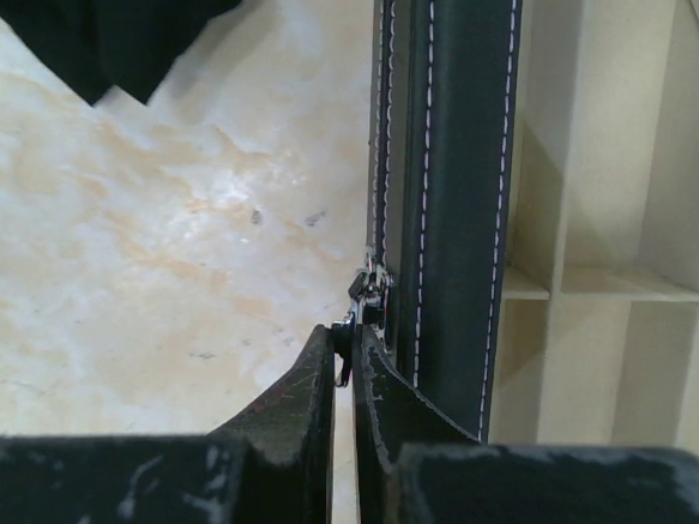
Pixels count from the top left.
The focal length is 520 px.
What's the depth of the point at [234, 293] in this frame?
The point at [234, 293] lies at roughly 23.3 cm from the camera.

What's the depth of the point at [536, 190] in this frame?
The point at [536, 190] lies at roughly 22.6 cm from the camera.

What's the depth of the point at [459, 387] in this frame?
The point at [459, 387] lies at roughly 14.0 cm from the camera.

What's the depth of the point at [638, 305] in this frame?
The point at [638, 305] lies at roughly 23.5 cm from the camera.

What's the depth of the point at [214, 385] in this frame?
The point at [214, 385] lies at roughly 24.2 cm from the camera.

What's the depth of the point at [543, 263] in this frame?
The point at [543, 263] lies at roughly 22.8 cm from the camera.

please estimate depth for the point at [77, 199]
The camera's distance to the point at [77, 199] comes out to 22.2 cm.

